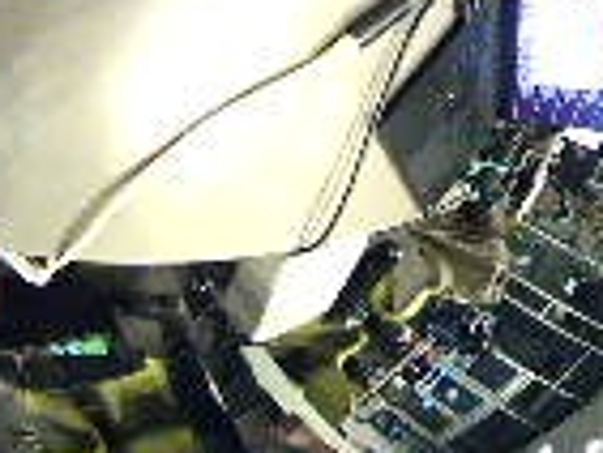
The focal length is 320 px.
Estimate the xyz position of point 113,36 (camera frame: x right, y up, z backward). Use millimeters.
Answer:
(-97, 80, -127)

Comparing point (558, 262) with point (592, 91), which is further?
point (558, 262)

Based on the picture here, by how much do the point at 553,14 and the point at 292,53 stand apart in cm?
36.5

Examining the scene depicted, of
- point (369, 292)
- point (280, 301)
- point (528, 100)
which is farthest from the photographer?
point (369, 292)

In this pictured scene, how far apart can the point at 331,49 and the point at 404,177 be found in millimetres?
256

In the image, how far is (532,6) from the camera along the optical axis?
27.8cm

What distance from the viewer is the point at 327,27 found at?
7.63 inches

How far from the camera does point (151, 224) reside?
0.773ft

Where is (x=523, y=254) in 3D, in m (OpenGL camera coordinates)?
(4.109, -0.989, -5.863)

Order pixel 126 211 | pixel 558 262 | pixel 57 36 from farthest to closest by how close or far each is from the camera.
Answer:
1. pixel 558 262
2. pixel 126 211
3. pixel 57 36

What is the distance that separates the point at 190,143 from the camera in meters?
0.195

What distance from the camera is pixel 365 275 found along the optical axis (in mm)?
2602

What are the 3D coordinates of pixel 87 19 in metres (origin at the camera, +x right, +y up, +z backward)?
(-0.105, 0.081, -0.114)

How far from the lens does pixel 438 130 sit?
0.394 m

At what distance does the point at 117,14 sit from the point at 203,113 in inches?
3.20

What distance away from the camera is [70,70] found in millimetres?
129

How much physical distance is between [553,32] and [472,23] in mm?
152

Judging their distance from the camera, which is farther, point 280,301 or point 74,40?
point 280,301

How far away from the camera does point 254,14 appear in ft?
0.516

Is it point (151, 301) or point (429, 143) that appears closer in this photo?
point (429, 143)

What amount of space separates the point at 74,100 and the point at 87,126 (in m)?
0.017

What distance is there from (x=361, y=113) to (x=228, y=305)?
1.545 m

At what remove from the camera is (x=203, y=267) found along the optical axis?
49.57 inches
